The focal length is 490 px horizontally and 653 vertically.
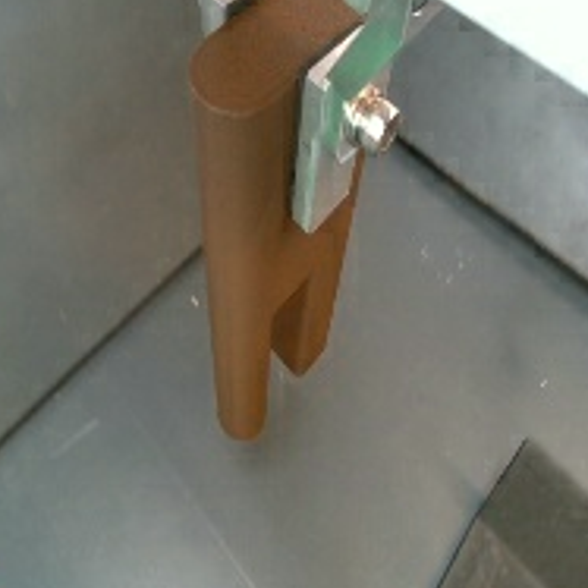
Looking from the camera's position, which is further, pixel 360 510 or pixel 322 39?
pixel 360 510

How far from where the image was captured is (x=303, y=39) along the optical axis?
12.9 cm

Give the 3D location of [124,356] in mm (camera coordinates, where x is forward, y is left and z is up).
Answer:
(305, 107, -30)

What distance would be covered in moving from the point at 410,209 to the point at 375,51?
0.864ft

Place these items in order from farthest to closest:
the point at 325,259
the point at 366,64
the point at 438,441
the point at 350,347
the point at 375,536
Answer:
the point at 350,347 → the point at 438,441 → the point at 375,536 → the point at 325,259 → the point at 366,64

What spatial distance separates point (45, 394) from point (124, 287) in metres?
0.066

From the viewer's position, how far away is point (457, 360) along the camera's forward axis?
31.7cm

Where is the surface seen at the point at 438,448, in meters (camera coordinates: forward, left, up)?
(0.293, -0.082, -0.066)

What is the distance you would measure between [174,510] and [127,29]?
0.715 ft

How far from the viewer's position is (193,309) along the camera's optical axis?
0.322 metres

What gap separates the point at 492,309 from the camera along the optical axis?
335 mm

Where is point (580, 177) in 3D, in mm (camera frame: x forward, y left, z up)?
(334, -186, 57)

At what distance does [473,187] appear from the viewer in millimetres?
363

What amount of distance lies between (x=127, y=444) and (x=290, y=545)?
10.2 centimetres

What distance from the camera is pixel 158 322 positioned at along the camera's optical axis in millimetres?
317

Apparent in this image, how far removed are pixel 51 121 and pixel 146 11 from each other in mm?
81

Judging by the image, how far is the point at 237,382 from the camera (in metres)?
0.206

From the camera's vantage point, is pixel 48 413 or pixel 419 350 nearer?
pixel 48 413

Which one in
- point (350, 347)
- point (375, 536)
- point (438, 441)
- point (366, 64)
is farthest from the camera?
point (350, 347)

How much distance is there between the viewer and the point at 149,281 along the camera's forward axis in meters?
0.314

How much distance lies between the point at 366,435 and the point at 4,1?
0.276m

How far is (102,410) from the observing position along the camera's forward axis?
289mm

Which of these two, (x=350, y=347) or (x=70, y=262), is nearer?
(x=70, y=262)
